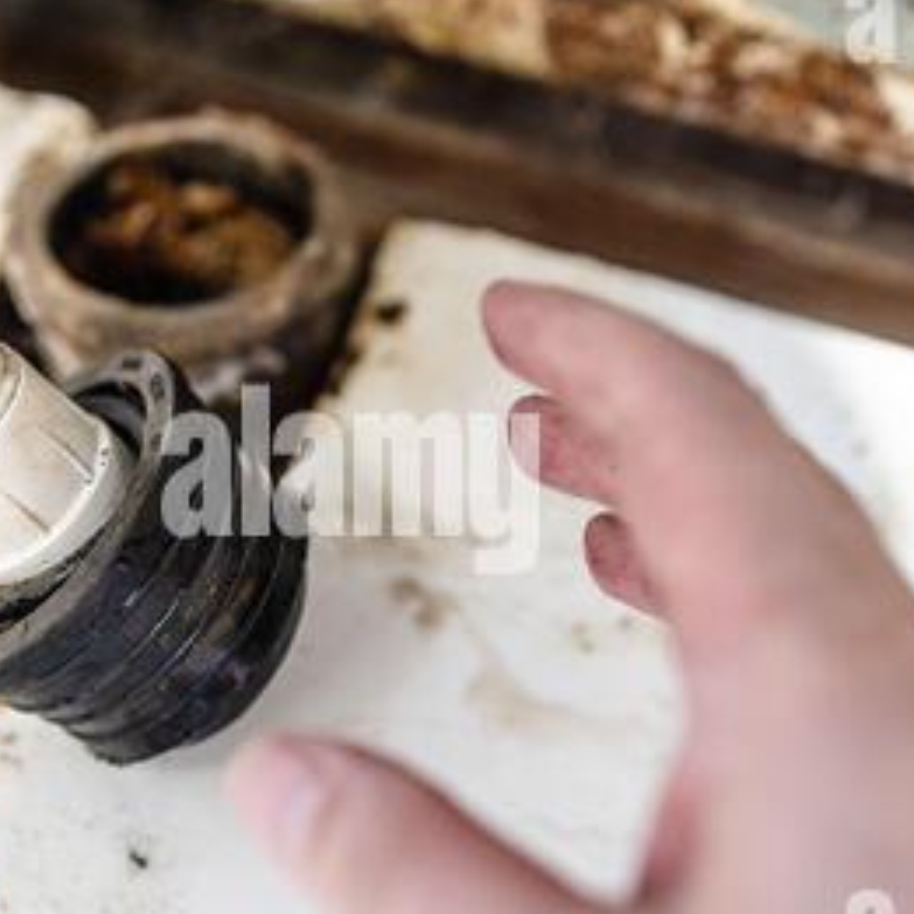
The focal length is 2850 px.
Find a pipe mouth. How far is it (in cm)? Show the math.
Location: (190, 253)
Edge pixels: (12, 229), (355, 281)
Size in the image = √((355 − 12)² + (281 − 229)²) = 347 px
Actual size ≈ 7.3 cm
Distance = focal length × actual size / size in the image = 2850 × 7.3 / 347 = 60.0 cm
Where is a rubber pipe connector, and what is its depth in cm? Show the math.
Location: (127, 600)
Edge pixels: (5, 702), (264, 481)
Size in the image = √((264 − 5)² + (702 − 481)²) = 340 px
Actual size ≈ 5.9 cm
Distance = focal length × actual size / size in the image = 2850 × 5.9 / 340 = 49.5 cm
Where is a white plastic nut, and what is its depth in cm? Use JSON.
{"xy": [5, 467], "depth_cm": 47.6}
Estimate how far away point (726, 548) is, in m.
0.383
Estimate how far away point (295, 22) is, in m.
0.692
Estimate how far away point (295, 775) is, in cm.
39.2
